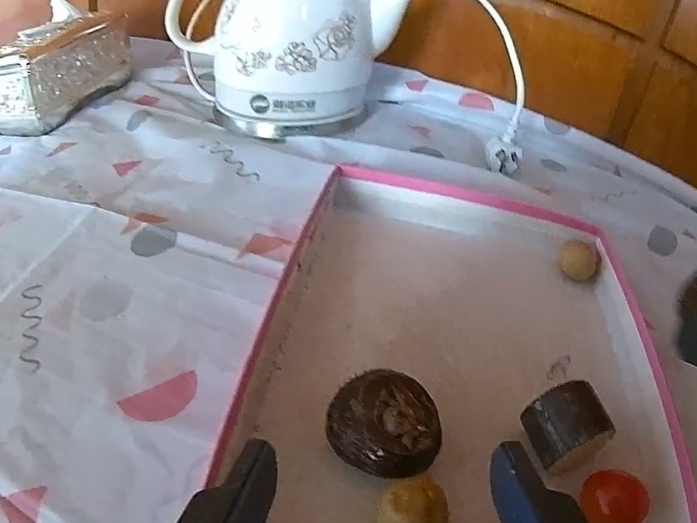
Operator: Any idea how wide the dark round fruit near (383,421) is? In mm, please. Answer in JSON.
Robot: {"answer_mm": 43}
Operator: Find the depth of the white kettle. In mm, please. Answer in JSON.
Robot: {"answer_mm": 304}
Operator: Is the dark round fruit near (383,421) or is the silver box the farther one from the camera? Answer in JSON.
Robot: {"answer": "silver box"}
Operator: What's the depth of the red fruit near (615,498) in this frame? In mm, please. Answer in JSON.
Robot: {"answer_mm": 152}
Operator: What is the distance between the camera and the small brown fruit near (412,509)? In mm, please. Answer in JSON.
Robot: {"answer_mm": 141}
